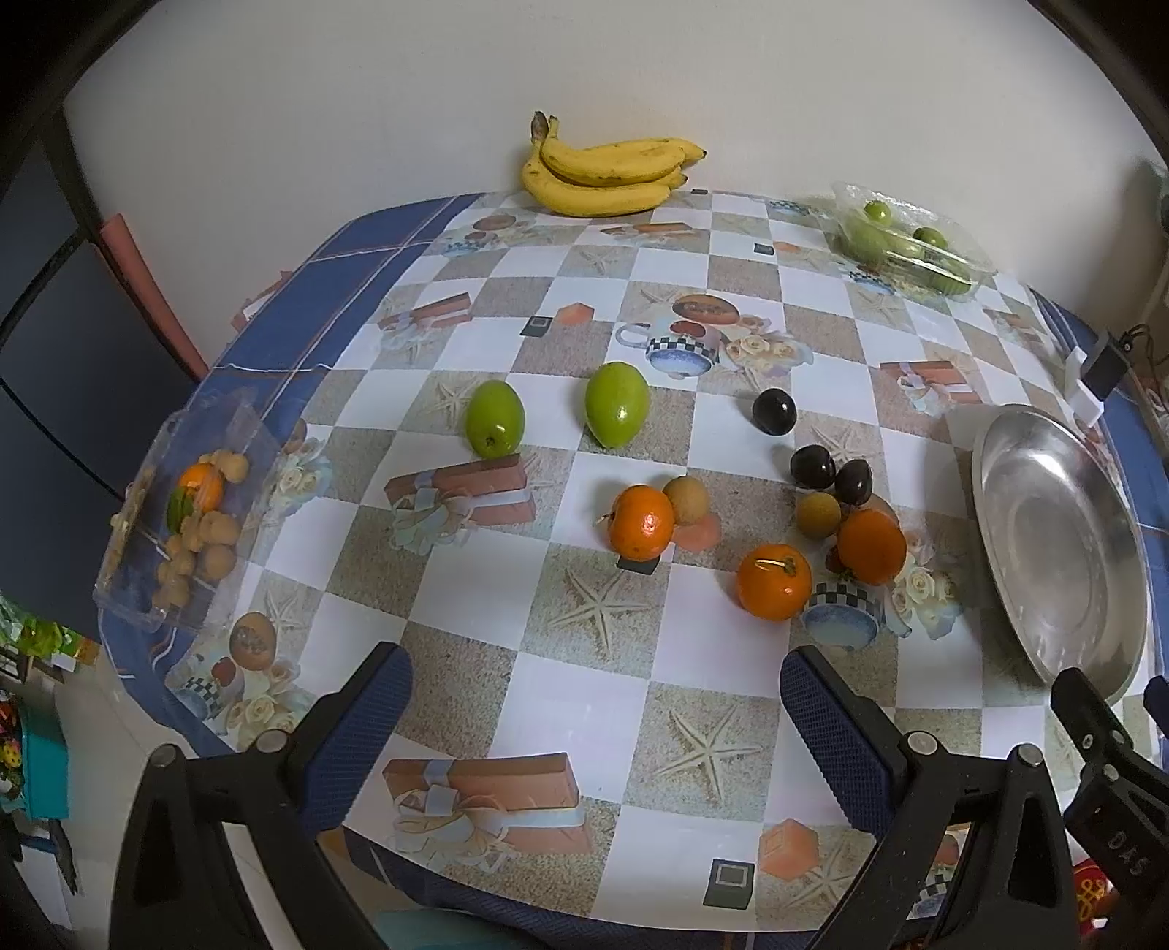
> Leave the rightmost of the two items and take the other. Which one gets taken, the orange near column 773, row 582 or the green oval fruit near column 493, row 424? Format: JSON
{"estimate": "the green oval fruit"}
> An arm moving in from the image's right side grabs the first object it reaches horizontally. Which is it, the orange near column 773, row 582 or the green oval fruit near column 493, row 424? Format: JSON
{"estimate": "the orange"}
